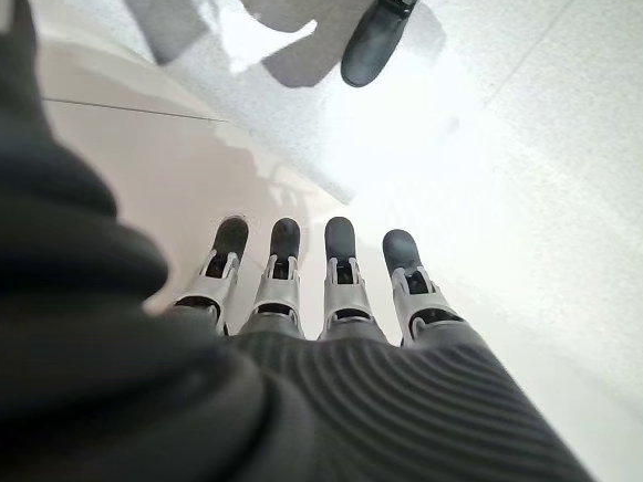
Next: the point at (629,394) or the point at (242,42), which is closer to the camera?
The point at (242,42).
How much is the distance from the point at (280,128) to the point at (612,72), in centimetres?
48.0 cm.
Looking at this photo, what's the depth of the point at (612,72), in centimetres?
53.3 cm.
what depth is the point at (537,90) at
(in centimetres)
53.4 cm.
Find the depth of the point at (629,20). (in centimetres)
51.7 cm.
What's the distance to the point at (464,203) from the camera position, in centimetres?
56.8 cm.
